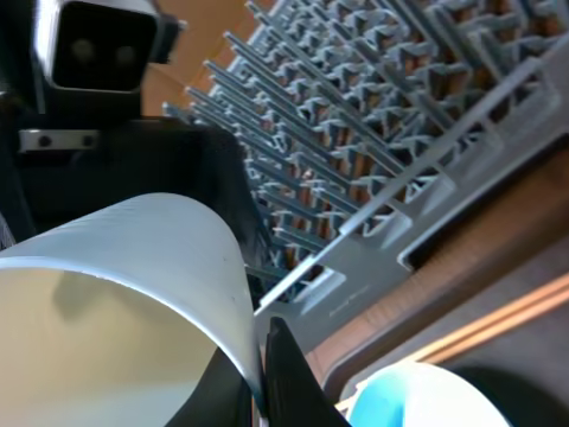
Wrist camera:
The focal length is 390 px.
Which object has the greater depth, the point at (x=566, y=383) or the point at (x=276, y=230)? point at (x=276, y=230)
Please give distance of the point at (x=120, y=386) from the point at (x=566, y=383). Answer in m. 0.269
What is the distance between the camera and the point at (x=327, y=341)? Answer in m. 0.386
